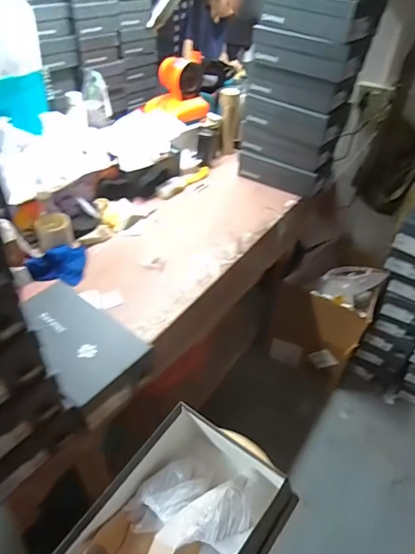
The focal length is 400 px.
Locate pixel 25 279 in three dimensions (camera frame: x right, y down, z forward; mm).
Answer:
(-439, 6, 970)

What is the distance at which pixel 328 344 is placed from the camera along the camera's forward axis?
63.50 inches

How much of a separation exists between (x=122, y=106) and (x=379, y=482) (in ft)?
5.700

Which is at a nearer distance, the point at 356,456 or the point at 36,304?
the point at 36,304

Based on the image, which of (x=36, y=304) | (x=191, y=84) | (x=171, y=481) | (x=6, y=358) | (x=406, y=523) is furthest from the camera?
(x=191, y=84)

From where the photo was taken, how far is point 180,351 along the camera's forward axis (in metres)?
1.045

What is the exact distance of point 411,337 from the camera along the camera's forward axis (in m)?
1.448

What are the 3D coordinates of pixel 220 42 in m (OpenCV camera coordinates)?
(0.082, -1.436, 2.520)

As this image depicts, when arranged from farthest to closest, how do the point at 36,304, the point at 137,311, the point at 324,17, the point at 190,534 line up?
the point at 324,17
the point at 137,311
the point at 36,304
the point at 190,534

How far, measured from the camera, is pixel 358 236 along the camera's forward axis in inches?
62.92

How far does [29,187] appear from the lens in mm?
1167

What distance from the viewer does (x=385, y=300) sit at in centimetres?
143.0

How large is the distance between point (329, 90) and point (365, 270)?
0.678 meters

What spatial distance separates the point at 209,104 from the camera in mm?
1633

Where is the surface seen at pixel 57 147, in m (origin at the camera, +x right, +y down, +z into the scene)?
(-0.482, -0.413, 1.305)

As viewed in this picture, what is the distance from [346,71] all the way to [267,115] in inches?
10.32

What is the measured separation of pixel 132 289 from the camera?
1.041m

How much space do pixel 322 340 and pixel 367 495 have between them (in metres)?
0.561

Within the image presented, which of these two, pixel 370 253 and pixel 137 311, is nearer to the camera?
pixel 137 311

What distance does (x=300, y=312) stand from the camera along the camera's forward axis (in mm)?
1680

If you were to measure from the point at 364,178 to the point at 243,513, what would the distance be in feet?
4.451

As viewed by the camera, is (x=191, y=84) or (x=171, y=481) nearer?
(x=171, y=481)

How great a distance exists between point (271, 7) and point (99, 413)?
115.3 centimetres
